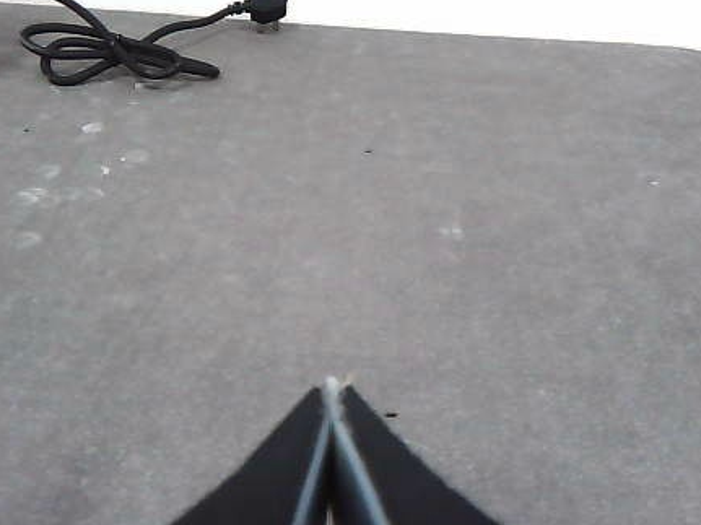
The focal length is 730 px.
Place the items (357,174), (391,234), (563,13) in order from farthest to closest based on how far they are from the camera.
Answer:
1. (563,13)
2. (357,174)
3. (391,234)

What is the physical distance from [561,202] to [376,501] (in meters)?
0.389

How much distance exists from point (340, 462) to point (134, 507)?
6.43 inches

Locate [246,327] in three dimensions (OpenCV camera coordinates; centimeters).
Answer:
(-4.7, 2.9, 32.6)

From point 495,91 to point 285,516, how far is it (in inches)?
22.13

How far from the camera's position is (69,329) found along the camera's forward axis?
0.315 metres

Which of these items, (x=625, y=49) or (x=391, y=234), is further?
(x=625, y=49)

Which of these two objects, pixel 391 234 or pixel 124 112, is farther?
pixel 124 112

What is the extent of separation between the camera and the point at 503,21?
2.361 ft

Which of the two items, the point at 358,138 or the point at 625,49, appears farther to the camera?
the point at 625,49

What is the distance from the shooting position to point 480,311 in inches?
13.85

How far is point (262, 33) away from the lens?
0.682m

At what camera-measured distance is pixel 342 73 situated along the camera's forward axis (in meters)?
0.610

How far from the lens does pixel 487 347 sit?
33.0 cm

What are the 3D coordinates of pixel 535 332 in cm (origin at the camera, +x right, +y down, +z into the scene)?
(8.6, 3.2, 34.2)

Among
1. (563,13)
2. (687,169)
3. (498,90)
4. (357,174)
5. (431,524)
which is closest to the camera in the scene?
(431,524)

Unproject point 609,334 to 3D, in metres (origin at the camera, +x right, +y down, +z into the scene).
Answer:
(0.120, 0.033, 0.345)

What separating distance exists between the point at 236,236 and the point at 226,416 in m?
0.130

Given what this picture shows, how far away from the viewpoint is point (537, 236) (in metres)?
0.414

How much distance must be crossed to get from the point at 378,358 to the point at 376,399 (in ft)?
0.083

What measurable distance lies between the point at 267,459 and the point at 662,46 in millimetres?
764

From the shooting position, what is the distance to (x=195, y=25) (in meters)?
0.645

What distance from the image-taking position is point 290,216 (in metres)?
0.411
